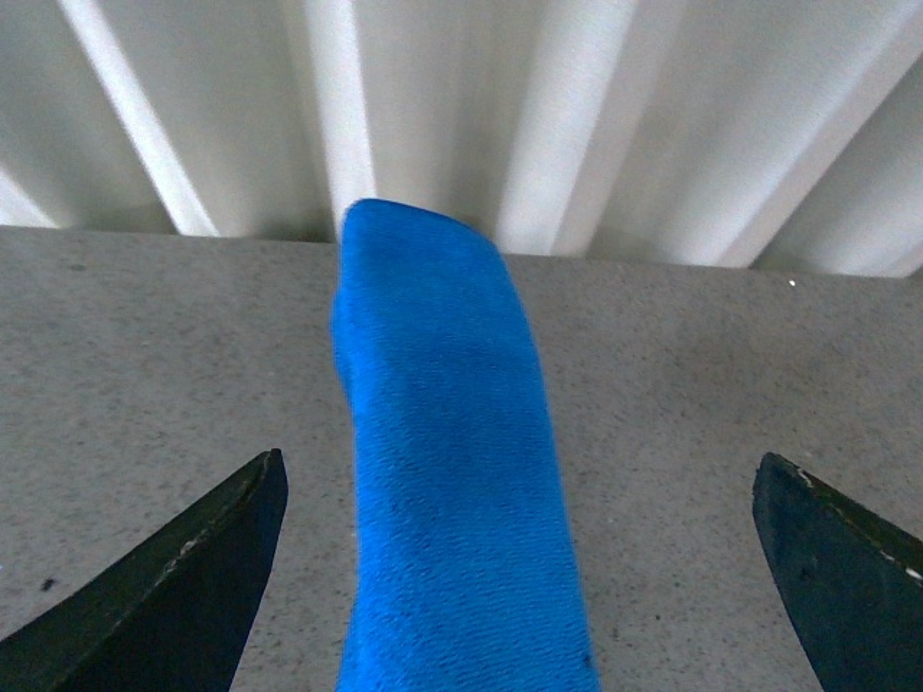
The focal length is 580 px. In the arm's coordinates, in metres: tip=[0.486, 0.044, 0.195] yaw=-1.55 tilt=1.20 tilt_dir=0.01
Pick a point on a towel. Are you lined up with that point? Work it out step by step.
Towel: at (469, 601)
Where the gripper would land if it went straight down: (461, 651)
Gap right in the picture ≈ 0.003 m
Gap up in the picture ≈ 0.017 m
Picture right, in the arm's axes = (cos(yaw), sin(yaw)) = (cos(-1.55), sin(-1.55)) = (0.021, -1.000)
Picture up, in the arm's axes = (-sin(yaw), cos(yaw)) = (1.000, 0.021)
Move = gap right × picture right + gap up × picture up = 0.003 × (0.021, -1.000) + 0.017 × (1.000, 0.021) = (0.017, -0.003) m
New position = tip + move = (0.486, 0.044) + (0.017, -0.003) = (0.503, 0.041) m
Distance to move = √(0.017² + (-0.003)²) = 0.017 m
Lined up (within 0.02 m)? 0.017 < 0.02, so yes
